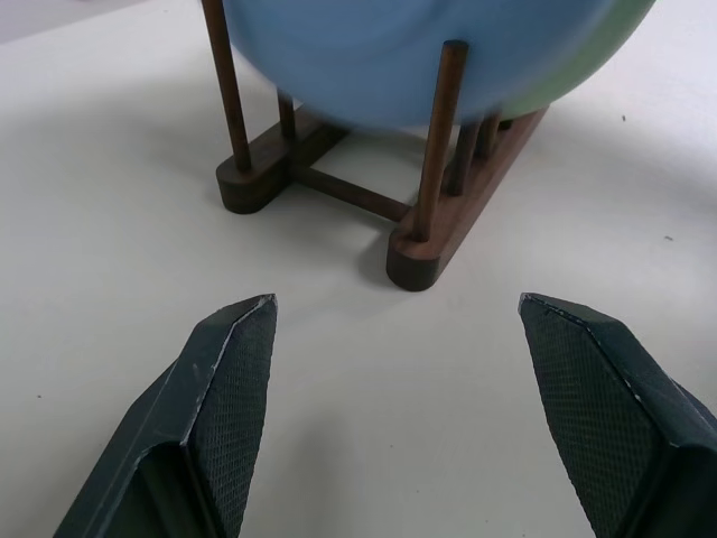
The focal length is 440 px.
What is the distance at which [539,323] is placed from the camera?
0.310 ft

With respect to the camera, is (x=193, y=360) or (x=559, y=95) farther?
(x=559, y=95)

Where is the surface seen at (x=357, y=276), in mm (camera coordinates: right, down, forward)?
(0, 2, 197)

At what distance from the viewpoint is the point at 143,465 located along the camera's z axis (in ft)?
0.184

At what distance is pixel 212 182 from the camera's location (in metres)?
0.241

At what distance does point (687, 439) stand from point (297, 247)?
0.560 feet

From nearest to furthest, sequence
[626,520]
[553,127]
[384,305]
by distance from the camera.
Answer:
[626,520], [384,305], [553,127]

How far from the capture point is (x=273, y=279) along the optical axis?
0.635ft

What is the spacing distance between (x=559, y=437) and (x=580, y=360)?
0.064 ft

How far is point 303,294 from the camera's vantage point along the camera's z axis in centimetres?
18.8

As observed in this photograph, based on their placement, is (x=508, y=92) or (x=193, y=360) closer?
(x=193, y=360)

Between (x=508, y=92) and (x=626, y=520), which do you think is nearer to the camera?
(x=626, y=520)

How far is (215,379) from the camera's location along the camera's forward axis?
66mm

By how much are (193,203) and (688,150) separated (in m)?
0.302

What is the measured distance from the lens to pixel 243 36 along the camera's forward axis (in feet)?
0.594

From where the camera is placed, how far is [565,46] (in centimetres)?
13.8

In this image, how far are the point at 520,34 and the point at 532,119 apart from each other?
0.505 ft

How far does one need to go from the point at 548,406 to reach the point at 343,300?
0.107 metres

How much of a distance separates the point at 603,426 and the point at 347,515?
0.080 m

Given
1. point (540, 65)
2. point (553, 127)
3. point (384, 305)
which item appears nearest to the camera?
point (540, 65)

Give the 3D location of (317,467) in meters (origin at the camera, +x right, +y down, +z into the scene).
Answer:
(-0.012, 0.059, 0.131)

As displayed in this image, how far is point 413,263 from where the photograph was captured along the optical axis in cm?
18.5

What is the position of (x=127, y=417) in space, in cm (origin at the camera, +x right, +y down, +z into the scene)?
(-3.3, 2.1, 6.3)
